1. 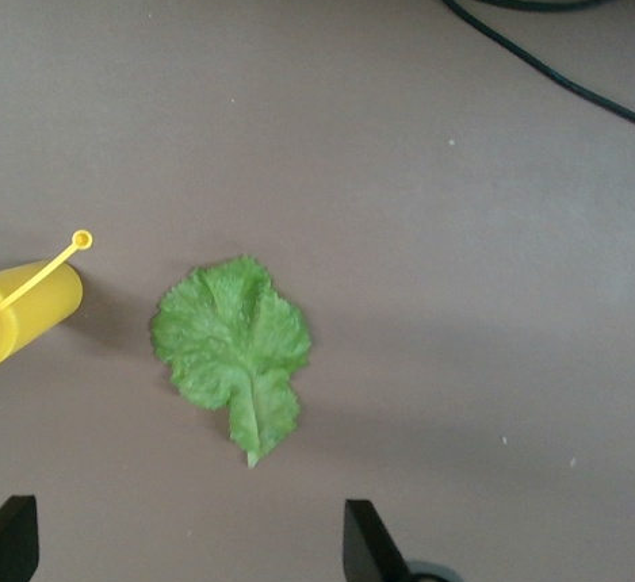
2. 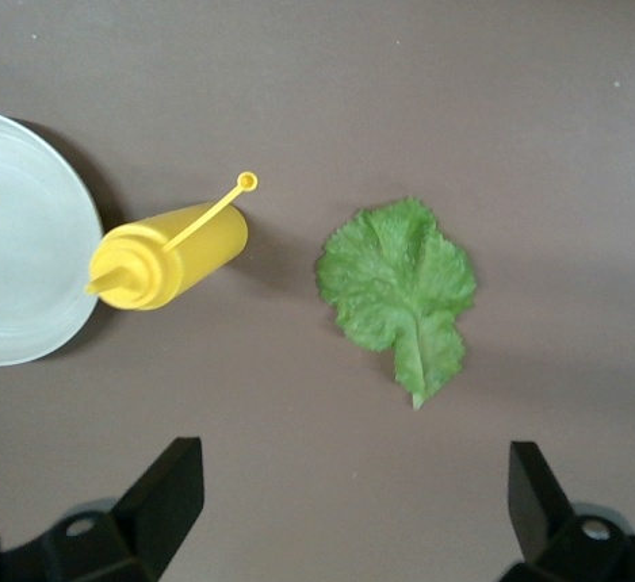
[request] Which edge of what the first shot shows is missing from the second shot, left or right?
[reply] right
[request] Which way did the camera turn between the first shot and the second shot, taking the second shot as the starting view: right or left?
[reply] right
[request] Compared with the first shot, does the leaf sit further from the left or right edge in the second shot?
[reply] left
